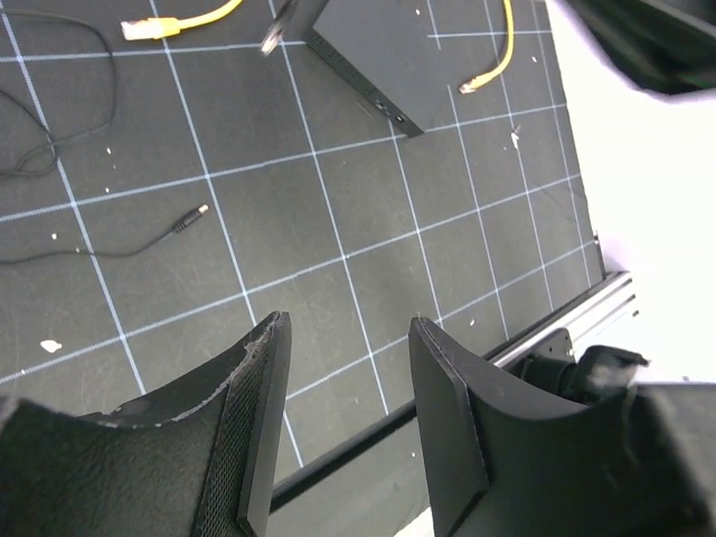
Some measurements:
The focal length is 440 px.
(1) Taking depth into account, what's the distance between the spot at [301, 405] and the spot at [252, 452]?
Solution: It comes to 34.4 cm.
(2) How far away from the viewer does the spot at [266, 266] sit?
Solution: Looks like 41.0 cm.
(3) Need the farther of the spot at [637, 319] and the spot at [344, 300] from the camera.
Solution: The spot at [637, 319] lies farther out.
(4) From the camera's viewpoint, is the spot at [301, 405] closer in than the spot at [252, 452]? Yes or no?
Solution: no
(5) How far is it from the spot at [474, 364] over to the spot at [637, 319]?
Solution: Close to 81.0 cm.
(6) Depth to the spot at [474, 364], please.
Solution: Somewhere near 9.8 cm.
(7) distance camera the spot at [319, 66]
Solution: That's 44.4 cm.
